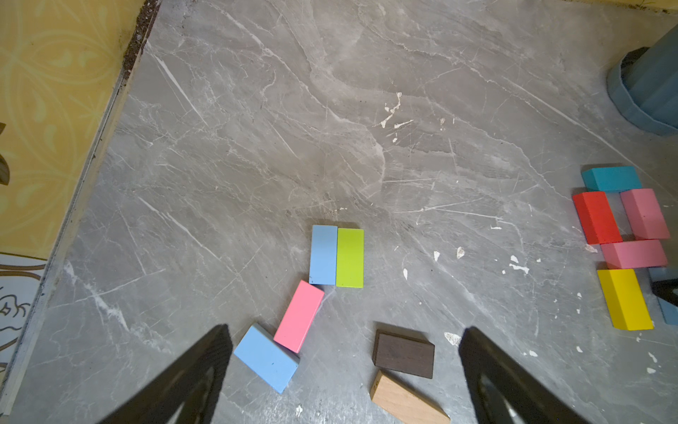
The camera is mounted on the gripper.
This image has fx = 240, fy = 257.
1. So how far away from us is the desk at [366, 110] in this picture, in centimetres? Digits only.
33
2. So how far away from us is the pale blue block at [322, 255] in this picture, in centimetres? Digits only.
26
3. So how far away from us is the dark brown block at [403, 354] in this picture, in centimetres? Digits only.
24
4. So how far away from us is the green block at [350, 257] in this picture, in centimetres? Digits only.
26
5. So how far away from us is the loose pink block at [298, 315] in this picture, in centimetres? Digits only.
24
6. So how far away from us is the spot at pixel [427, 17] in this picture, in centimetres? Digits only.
38
